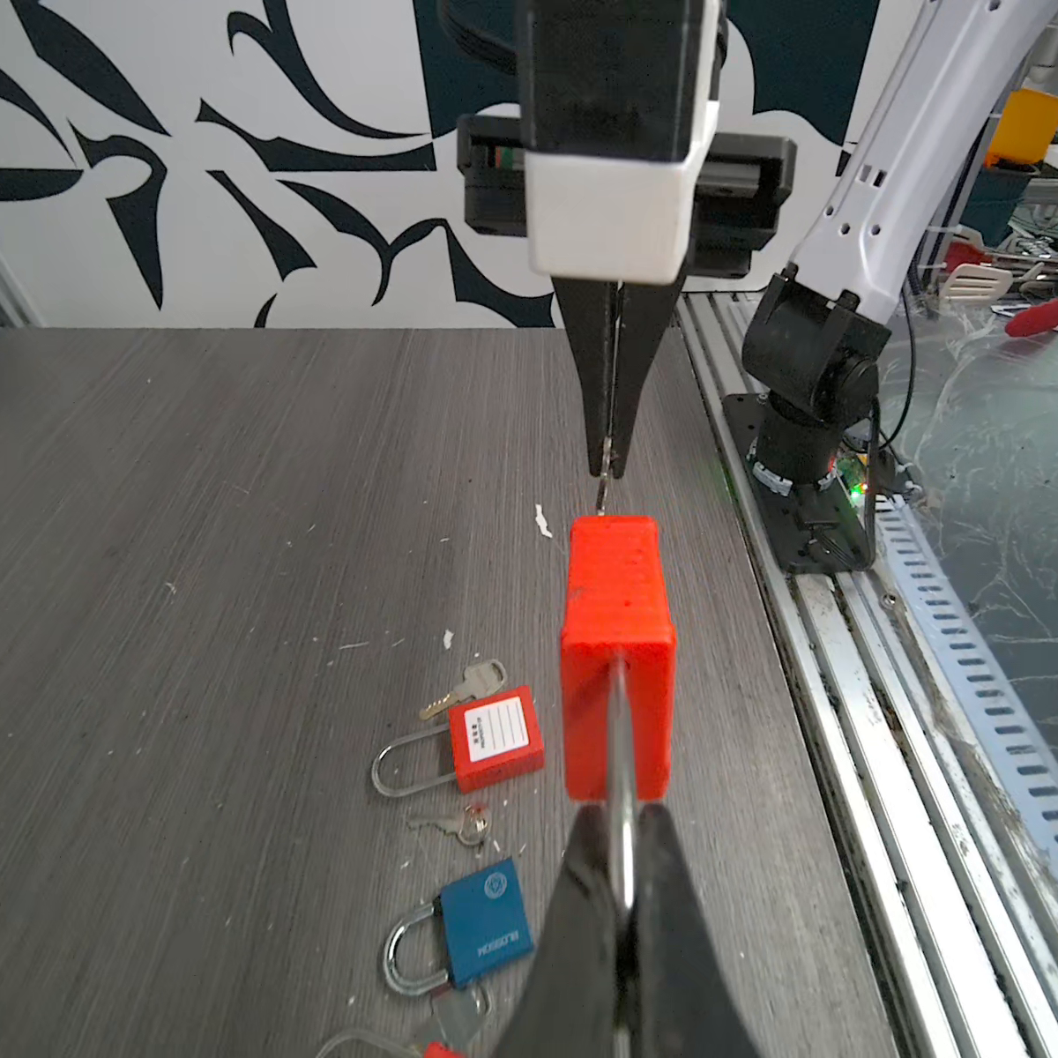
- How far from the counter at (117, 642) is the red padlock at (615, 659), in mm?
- Around 409 millimeters, point to point.
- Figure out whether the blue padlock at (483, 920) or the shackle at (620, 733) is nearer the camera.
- The shackle, by the look of it.
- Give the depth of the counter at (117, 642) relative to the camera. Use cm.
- Depth: 36.3 centimeters.
